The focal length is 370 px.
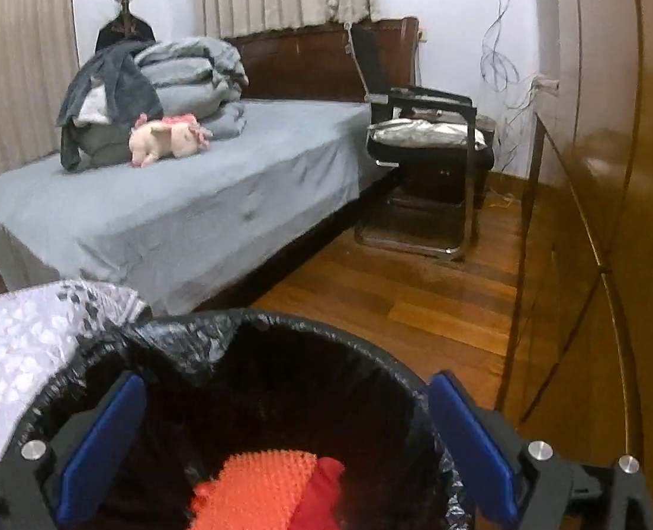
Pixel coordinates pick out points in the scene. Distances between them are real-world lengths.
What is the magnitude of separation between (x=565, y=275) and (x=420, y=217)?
125.0 centimetres

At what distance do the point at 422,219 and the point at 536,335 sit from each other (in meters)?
1.139

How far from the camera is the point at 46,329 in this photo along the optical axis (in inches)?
12.88

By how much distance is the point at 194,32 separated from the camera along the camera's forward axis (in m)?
2.477

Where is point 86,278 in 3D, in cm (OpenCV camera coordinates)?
(-48.5, 2.5, 62.2)

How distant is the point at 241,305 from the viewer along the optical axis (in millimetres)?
1146

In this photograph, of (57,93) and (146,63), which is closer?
(146,63)

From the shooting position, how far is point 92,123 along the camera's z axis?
3.856 ft

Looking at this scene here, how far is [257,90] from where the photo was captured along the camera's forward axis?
245.7 cm

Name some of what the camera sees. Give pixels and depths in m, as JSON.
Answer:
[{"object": "bin", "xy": [190, 340], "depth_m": 0.308}]

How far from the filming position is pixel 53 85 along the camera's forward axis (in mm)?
1853

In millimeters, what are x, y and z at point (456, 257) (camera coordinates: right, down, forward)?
(529, -33, 1415)

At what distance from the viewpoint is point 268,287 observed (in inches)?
49.80

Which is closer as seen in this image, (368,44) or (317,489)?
(317,489)

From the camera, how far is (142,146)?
112.4 cm

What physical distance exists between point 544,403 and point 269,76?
8.548ft

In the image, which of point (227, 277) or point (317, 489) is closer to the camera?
point (317, 489)

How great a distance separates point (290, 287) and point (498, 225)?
1.138m
